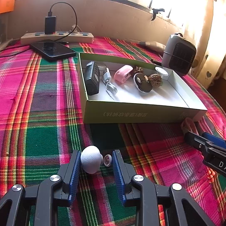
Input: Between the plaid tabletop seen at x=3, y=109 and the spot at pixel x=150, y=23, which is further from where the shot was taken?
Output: The spot at pixel x=150, y=23
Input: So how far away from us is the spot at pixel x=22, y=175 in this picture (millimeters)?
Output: 88 millimeters
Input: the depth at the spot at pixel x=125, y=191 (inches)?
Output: 2.7 inches
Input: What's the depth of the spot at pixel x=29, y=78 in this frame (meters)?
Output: 0.186 meters
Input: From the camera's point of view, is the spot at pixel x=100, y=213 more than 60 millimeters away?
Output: Yes
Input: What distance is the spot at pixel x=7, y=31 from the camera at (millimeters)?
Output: 315 millimeters
